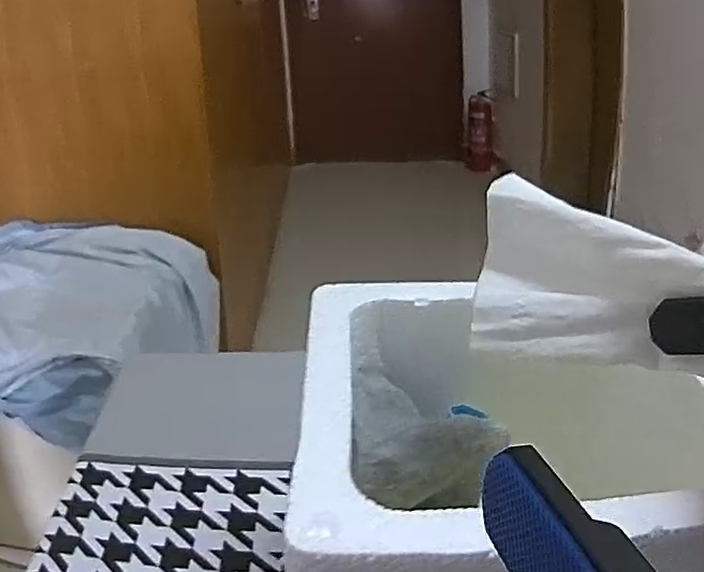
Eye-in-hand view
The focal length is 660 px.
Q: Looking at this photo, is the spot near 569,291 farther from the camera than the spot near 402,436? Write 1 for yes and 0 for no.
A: 0
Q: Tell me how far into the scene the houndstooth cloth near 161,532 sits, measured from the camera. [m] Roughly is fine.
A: 0.4 metres
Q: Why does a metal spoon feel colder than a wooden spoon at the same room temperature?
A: Metal conducts heat away from the hand faster than wood does.
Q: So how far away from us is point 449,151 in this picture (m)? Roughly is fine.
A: 4.0 metres
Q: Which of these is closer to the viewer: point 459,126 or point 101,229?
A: point 101,229
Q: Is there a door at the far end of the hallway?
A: Yes, there is.
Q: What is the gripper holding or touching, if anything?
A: A thin white sheet
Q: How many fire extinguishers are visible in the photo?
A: One
